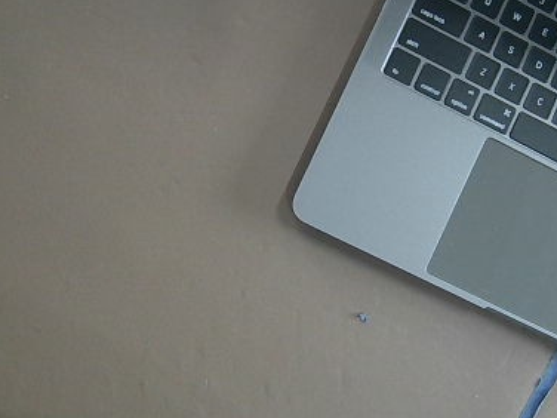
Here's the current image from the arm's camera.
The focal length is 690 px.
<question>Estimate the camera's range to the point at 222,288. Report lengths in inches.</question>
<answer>14.9 inches</answer>
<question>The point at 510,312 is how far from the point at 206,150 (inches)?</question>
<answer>7.7 inches</answer>
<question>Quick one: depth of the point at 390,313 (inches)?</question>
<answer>15.4 inches</answer>
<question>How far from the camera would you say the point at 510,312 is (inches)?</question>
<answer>15.5 inches</answer>
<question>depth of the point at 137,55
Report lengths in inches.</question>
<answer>14.6 inches</answer>
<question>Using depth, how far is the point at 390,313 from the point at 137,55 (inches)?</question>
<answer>7.9 inches</answer>
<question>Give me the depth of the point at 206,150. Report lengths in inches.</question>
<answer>14.8 inches</answer>
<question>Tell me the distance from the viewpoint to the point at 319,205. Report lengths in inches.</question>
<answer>15.0 inches</answer>
